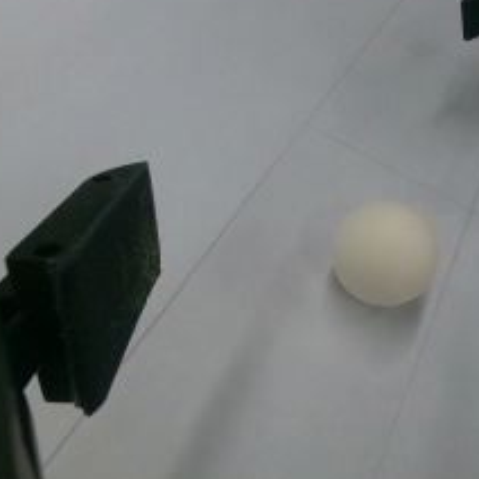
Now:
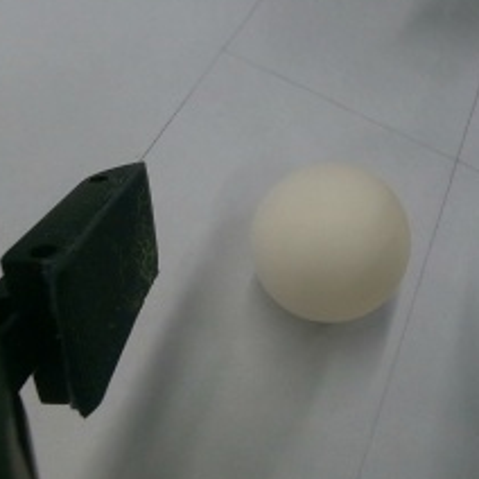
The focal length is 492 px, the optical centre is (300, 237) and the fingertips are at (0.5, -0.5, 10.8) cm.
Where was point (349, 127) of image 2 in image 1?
[394, 183]
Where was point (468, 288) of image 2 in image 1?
[478, 300]
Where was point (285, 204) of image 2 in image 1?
[357, 223]
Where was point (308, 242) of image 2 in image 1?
[373, 246]
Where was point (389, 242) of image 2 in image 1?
[426, 251]
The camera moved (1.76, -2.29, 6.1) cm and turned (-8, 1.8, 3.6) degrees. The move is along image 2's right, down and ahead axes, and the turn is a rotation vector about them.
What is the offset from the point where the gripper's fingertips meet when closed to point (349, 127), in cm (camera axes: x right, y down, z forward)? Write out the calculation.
Same point in image 1: (394, 183)
Lens distortion: small
With the camera's turn undone = (394, 183) rotated by (8, -1.8, -3.6) degrees = (374, 107)
Parallax in x = 374 − 349 = 25 px
Pixels from centre = 374 − 300 = 74 px
Depth = (focal length × move right − pixels from centre × move ahead) / parallax = (492 × 1.76 − 74 × 6.1) / 25 = (865.92 − 451.4) / 25 = 414.52 / 25 = 16.6 cm
Right of the camera = (x − centre x) × depth / focal length = (349 − 300) × 16.6 / 492 = 1.7 cm
Down from the camera = (y − centre y) × depth / focal length = (127 − 237) × 16.6 / 492 = -3.7 cm
From the fingertips = (right, down, depth) − fingertips = (1.7, -3.7, 16.6) − (0.5, -0.5, 10.8) = (1.2, -3.2, 5.8) cm
Between the fingers? no
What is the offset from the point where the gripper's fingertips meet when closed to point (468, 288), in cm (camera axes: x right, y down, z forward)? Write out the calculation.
Same point in image 1: (478, 300)
Lens distortion: small
With the camera's turn undone = (478, 300) rotated by (8, -1.8, -3.6) degrees = (461, 220)
Parallax in y = 220 − 288 = -68 px
Pixels from centre = 220 − 237 = -17 px
Depth = (focal length × move down − pixels from centre × move ahead) / parallax = (492 × (-2.29) − (-17) × 6.1) / (-68) = (-1126.68 − (-103.7)) / (-68) = -1022.98 / (-68) = 15.0 cm
Right of the camera = (x − centre x) × depth / focal length = (468 − 300) × 15.0 / 492 = 5.1 cm
Down from the camera = (y − centre y) × depth / focal length = (288 − 237) × 15.0 / 492 = 1.6 cm
From the fingertips = (right, down, depth) − fingertips = (5.1, 1.6, 15.0) − (0.5, -0.5, 10.8) = (4.6, 2.1, 4.2) cm
Between the fingers? no
